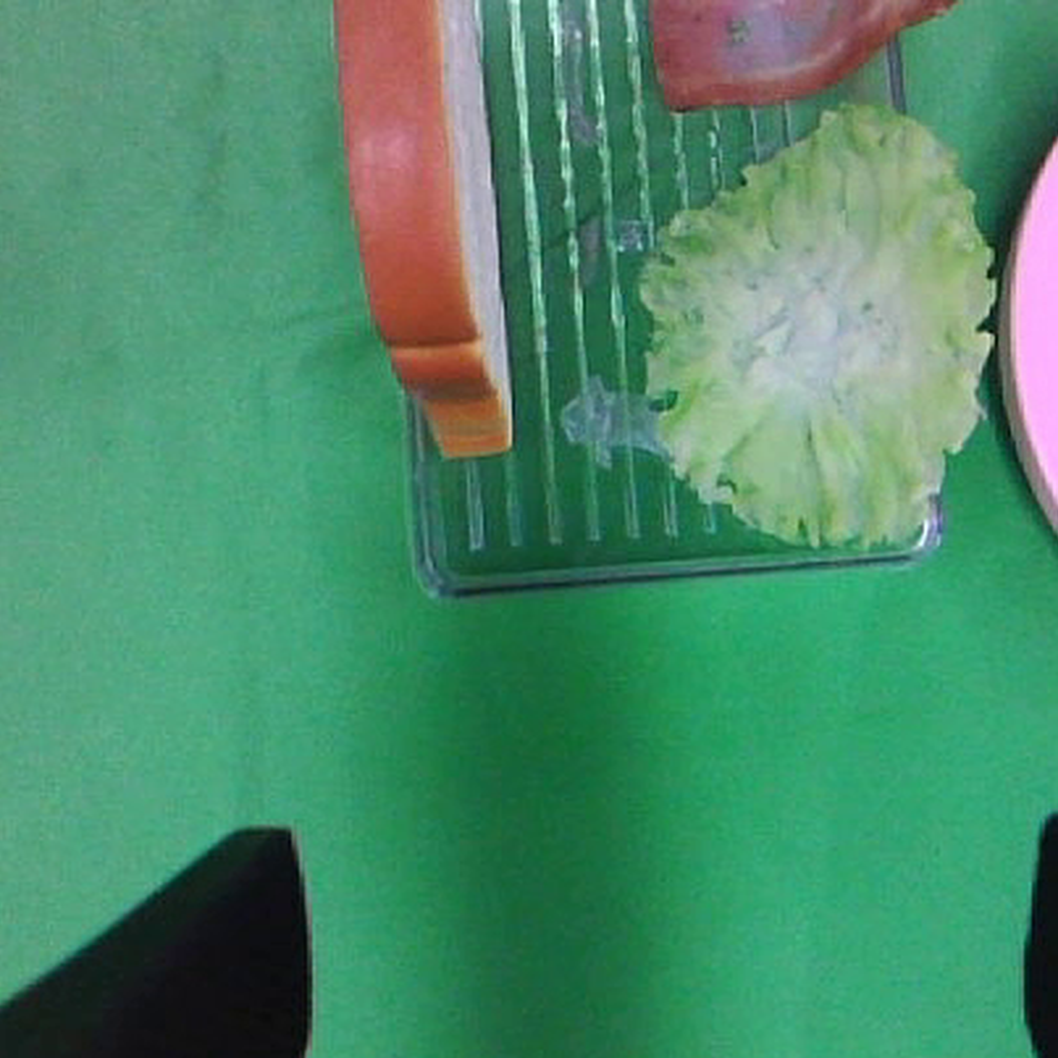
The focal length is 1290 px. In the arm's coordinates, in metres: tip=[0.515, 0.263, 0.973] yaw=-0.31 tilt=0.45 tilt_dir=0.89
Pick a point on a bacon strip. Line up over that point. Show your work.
Bacon strip: pixel (718, 51)
Spot straight below the gripper: (494, 732)
Error right in the picture ≈ 0.062 m
Error up in the picture ≈ 0.197 m
Picture right, in the arm's axes = (cos(yaw), sin(yaw)) = (cos(-0.31), sin(-0.31)) = (0.952, -0.305)
Picture up, in the arm's axes = (-sin(yaw), cos(yaw)) = (0.305, 0.952)
Move = error right × picture right + error up × picture up = 0.062 × (0.952, -0.305) + 0.197 × (0.305, 0.952) = (0.119, 0.169) m
New position = tip + move = (0.515, 0.263) + (0.119, 0.169) = (0.634, 0.432) m
Distance to move = √(0.119² + 0.169²) = 0.207 m
Lined up before moving (within 0.02 m)? 0.207 ≥ 0.02, so no
